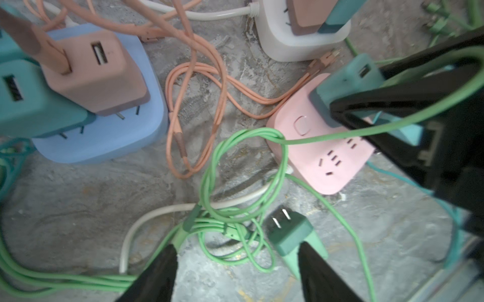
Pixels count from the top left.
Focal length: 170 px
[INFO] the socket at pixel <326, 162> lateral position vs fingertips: right: 8.8 cm
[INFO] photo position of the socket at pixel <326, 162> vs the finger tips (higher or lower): higher
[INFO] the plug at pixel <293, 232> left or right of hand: right
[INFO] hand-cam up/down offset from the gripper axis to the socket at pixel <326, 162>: up: 0.6 cm
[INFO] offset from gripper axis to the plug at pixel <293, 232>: right: 5.4 cm, then down: 4.6 cm
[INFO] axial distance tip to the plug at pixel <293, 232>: 5.1 cm
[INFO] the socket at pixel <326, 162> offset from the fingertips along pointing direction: 8.2 cm
